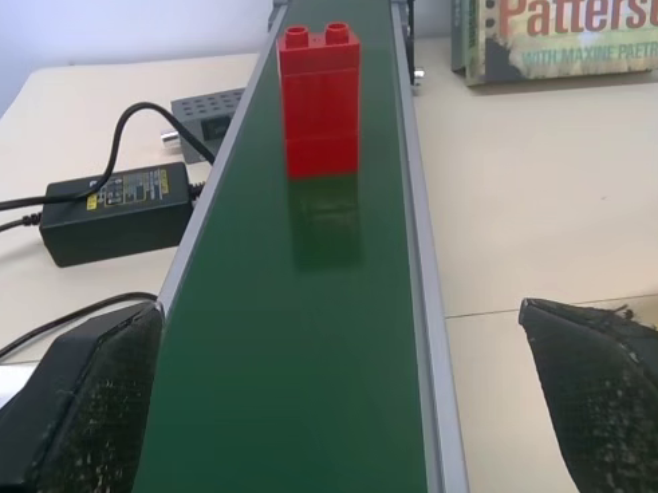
What's the grasp width for the block @ (319, 63)? -> That'd be about 3.1cm.
What's the camera's distance to the block @ (319, 63)? -> I'd estimate 20.4cm.
What is the longest measurement of the block @ (319, 63)? -> Probably 5.8cm.
